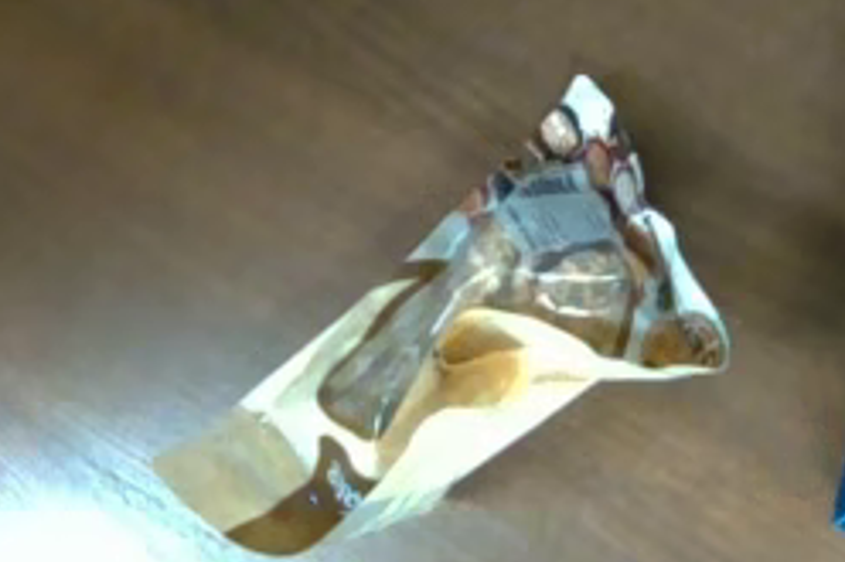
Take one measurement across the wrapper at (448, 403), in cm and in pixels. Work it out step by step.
Physical size ~ 17.7 cm
Opposite edges: (278, 558), (659, 212)
Apparent size = sqrt((659 - 278)**2 + (558 - 212)**2) = 515 px
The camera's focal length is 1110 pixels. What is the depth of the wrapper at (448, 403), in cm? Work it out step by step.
Distance = focal length * physical size / apparent size = 1110 * 17.7 / 515 = 38.1 cm
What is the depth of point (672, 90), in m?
0.431
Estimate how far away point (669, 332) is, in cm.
36.5
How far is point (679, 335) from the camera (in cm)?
36.2
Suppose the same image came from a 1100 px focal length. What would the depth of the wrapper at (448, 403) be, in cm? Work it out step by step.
Distance = focal length * physical size / apparent size = 1100 * 17.7 / 515 = 37.8 cm
